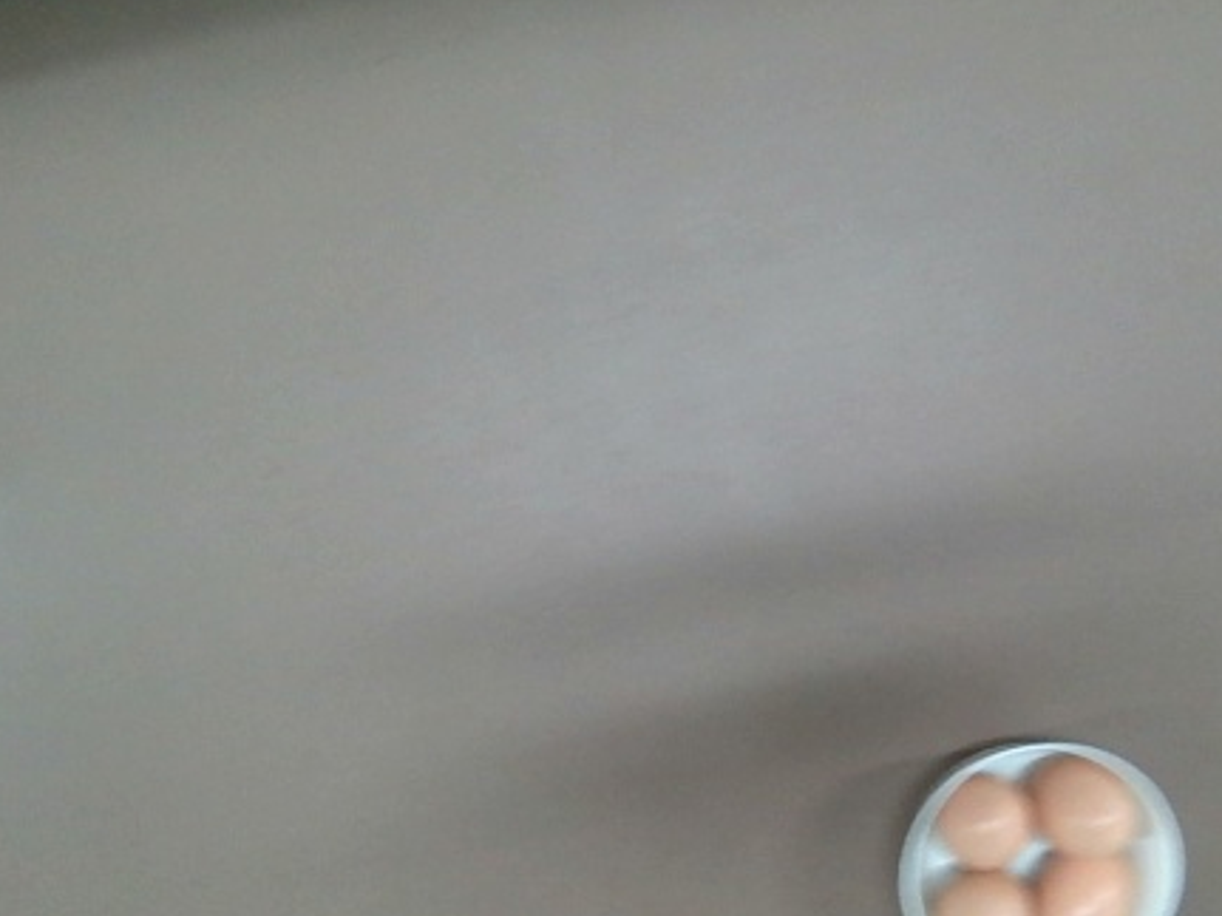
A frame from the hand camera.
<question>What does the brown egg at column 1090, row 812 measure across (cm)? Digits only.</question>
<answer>4.9</answer>
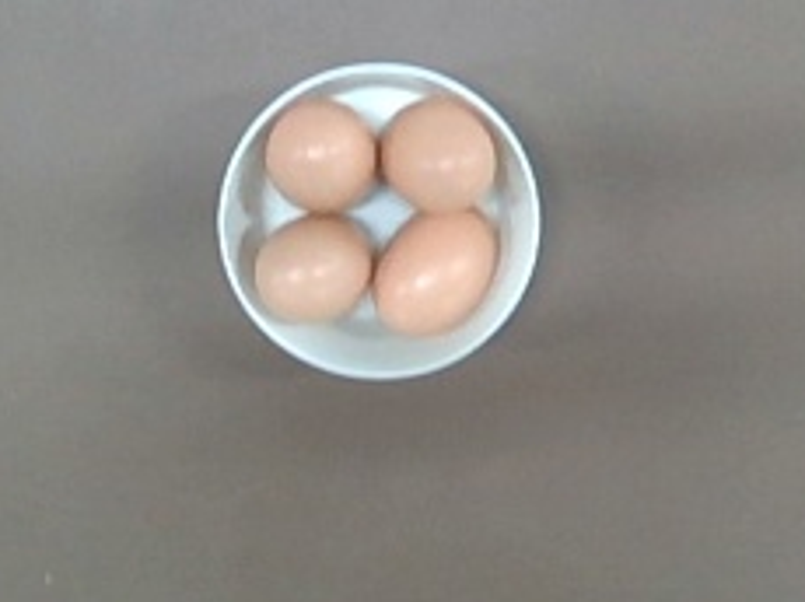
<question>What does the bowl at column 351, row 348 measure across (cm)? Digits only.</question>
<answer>12.2</answer>
